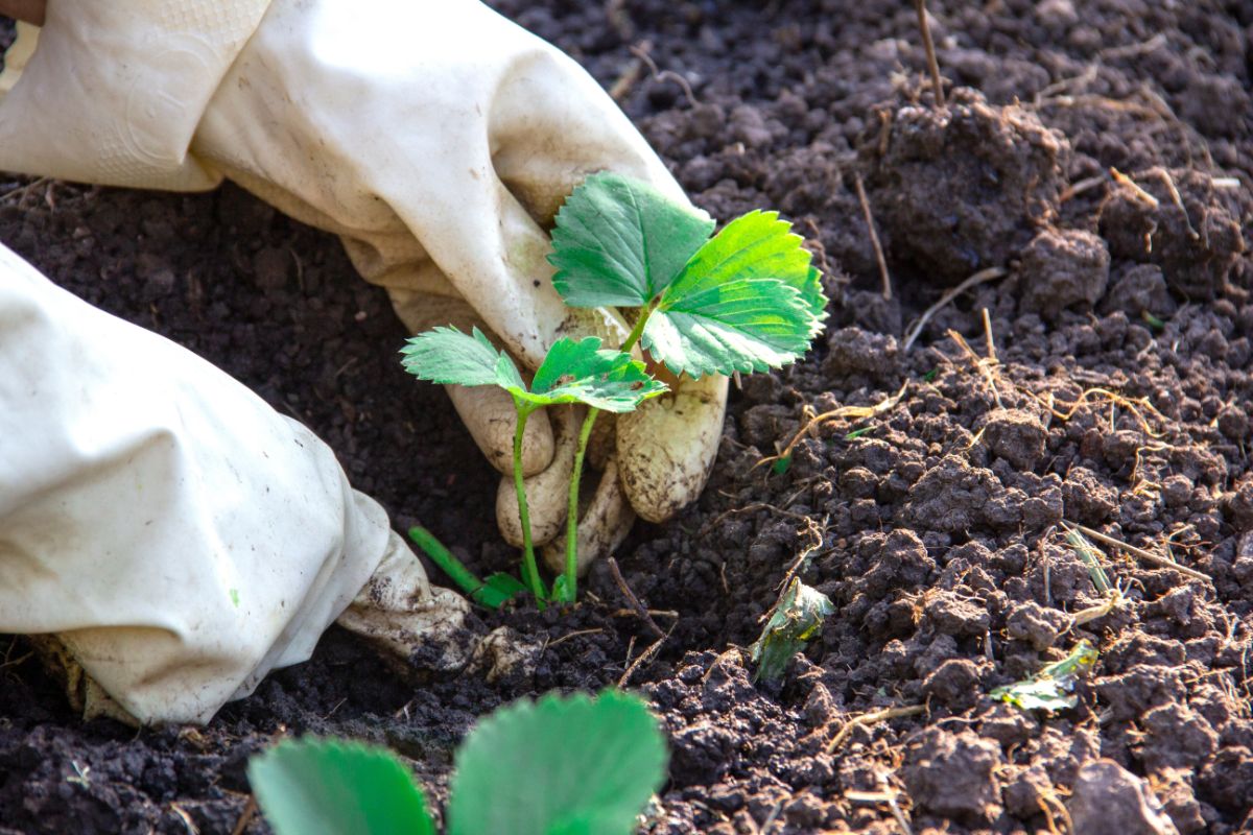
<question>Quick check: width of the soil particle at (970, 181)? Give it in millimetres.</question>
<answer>54 millimetres</answer>
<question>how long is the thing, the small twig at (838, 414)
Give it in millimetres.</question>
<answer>48 millimetres</answer>
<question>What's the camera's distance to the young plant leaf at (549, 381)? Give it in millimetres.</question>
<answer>447 millimetres</answer>
